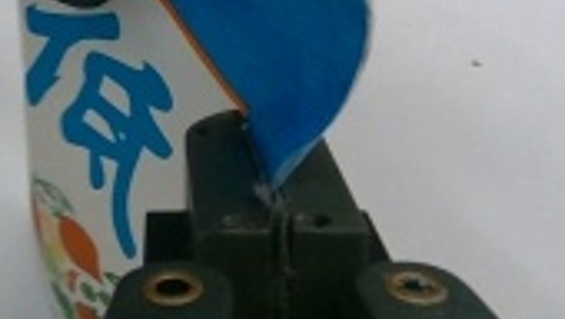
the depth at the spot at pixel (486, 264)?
0.261 m
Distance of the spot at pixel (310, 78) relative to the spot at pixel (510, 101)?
0.238 m
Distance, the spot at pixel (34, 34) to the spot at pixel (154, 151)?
0.039 m
